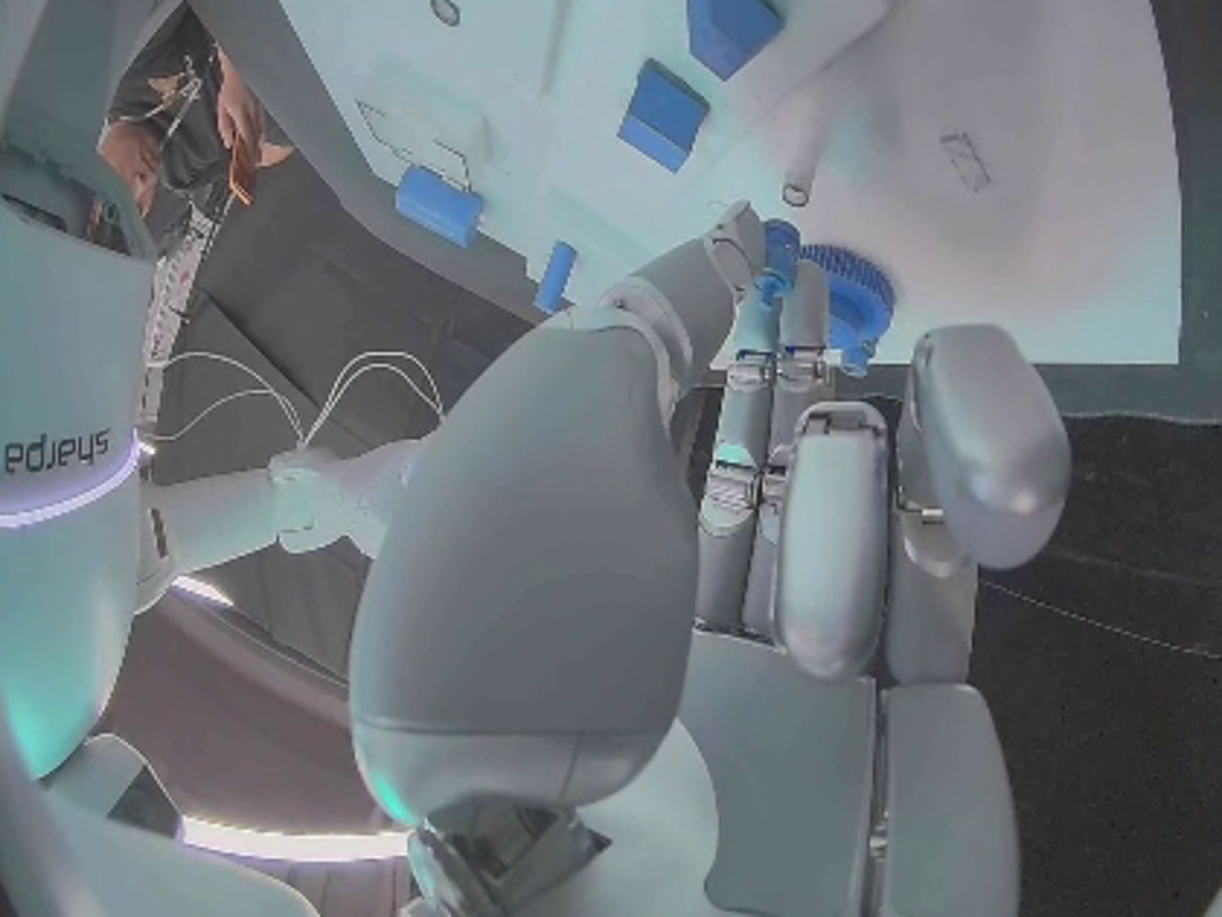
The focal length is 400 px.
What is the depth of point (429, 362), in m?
1.286
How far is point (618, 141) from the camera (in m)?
0.142
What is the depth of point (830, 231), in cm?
13.6
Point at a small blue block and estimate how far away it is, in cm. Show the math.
Pixel: (661, 120)
Edges: (639, 150), (683, 85)
Apparent size = sqrt((683 - 639)**2 + (150 - 85)**2) = 78 px
Physical size ~ 2.1 cm
Distance from the camera = focal length * physical size / apparent size = 400 * 2.1 / 78 = 10.8 cm
